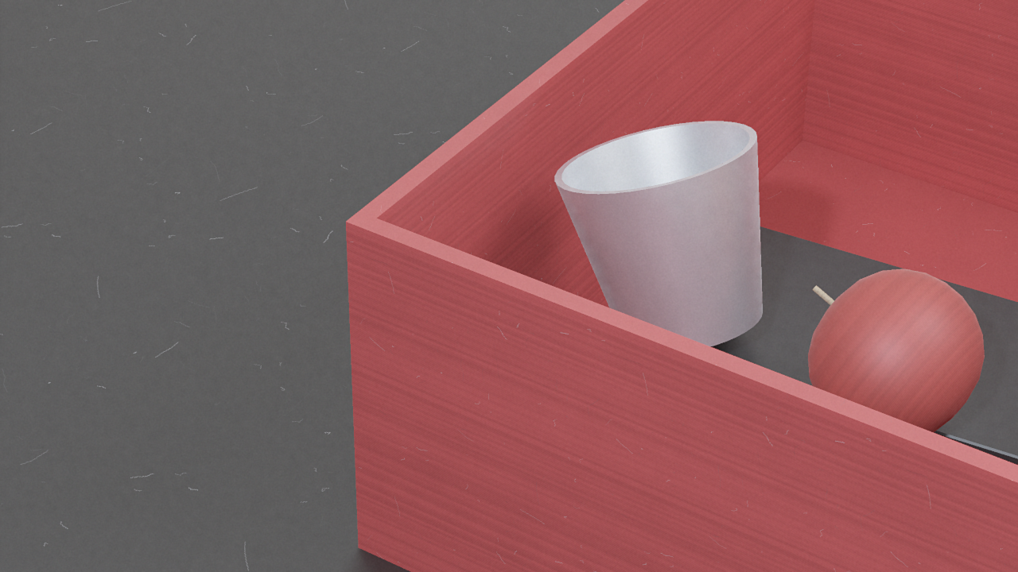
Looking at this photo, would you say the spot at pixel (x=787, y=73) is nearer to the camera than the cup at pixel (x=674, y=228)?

no

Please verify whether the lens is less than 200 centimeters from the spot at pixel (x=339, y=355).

yes

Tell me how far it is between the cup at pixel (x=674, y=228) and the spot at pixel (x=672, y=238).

about 0.5 centimeters

